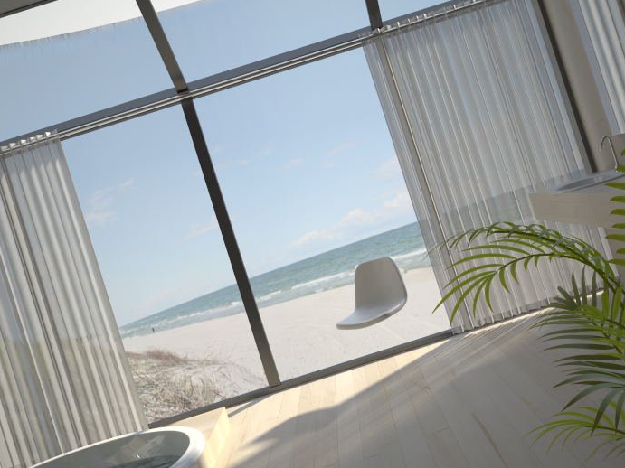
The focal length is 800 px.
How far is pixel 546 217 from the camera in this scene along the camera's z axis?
4.87 meters

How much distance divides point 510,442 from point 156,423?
2.94 meters

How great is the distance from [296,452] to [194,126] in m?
2.36

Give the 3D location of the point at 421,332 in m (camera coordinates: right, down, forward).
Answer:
(2.11, 1.90, 15.68)

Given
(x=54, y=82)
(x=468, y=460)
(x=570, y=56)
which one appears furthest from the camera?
(x=54, y=82)

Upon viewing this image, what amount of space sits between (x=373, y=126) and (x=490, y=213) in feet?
34.0

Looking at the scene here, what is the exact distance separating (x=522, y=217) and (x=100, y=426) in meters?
3.09

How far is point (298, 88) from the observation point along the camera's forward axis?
1554 cm

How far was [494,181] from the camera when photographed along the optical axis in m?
5.23

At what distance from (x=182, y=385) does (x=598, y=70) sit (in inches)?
474

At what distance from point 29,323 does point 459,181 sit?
297 cm

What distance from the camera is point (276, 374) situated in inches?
214

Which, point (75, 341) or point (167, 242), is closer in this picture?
point (75, 341)

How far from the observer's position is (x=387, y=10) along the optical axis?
599 inches

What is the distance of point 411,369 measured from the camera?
489 cm

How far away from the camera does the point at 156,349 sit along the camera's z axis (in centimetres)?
1518

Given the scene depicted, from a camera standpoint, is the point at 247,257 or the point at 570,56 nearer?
the point at 570,56

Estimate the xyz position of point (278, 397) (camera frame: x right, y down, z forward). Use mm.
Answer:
(-220, 1053, 5246)

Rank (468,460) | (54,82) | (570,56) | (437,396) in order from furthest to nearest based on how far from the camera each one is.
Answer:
(54,82) > (570,56) > (437,396) > (468,460)

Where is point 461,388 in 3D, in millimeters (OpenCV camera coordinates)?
(765, 792, 4149)

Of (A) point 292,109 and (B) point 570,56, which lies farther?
(A) point 292,109

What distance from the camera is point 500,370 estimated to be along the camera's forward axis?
4.24 metres

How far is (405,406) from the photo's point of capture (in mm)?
4166
